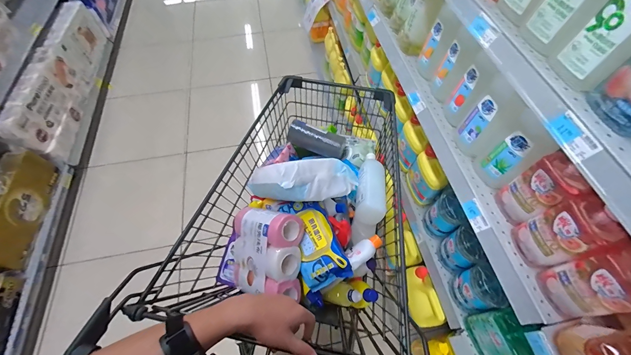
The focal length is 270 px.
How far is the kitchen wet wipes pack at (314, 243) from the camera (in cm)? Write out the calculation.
Edge pixels: (292, 202), (330, 285)
Real size ~ 21.8 cm
Apparent size = sqrt((330 - 292)**2 + (285 - 202)**2) = 91 px
Depth = focal length * real size / apparent size = 270 * 21.8 / 91 = 64.7 cm
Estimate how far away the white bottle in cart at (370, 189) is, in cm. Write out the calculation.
Edge pixels: (372, 153), (370, 225)
Real size ~ 21.6 cm
Apparent size = sqrt((372 - 370)**2 + (225 - 153)**2) = 72 px
Depth = focal length * real size / apparent size = 270 * 21.6 / 72 = 81.0 cm
